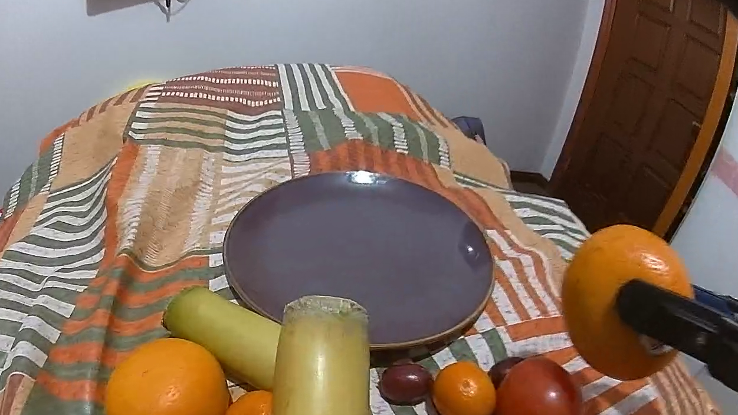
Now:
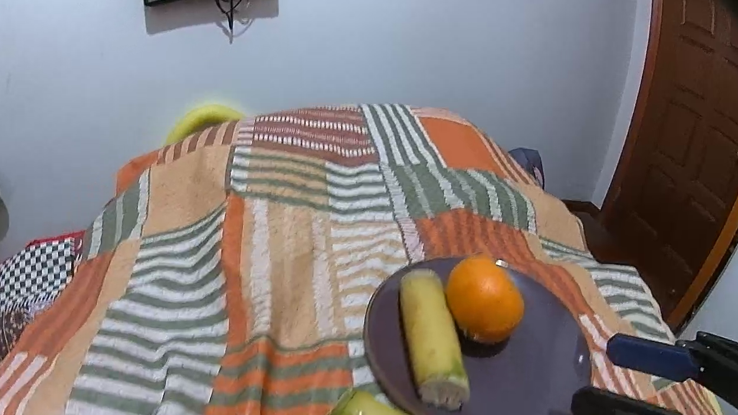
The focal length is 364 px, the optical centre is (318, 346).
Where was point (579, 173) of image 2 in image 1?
[527, 145]
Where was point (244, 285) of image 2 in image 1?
[119, 213]
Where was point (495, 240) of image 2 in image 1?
[398, 169]
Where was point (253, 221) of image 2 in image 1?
[144, 163]
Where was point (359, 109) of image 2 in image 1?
[274, 67]
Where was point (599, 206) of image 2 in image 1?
[548, 177]
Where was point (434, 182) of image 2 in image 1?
[336, 121]
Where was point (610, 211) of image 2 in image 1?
[559, 181]
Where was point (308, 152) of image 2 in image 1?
[212, 104]
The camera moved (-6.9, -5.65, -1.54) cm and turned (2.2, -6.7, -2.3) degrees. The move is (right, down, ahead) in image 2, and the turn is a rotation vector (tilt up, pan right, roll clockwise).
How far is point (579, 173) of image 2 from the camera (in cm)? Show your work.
In image 1: (527, 145)
Lens distortion: too large to triangulate
Estimated depth ~ 146.0 cm
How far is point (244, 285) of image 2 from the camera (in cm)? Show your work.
In image 1: (119, 213)
Lens distortion: too large to triangulate
Estimated depth ~ 29.1 cm
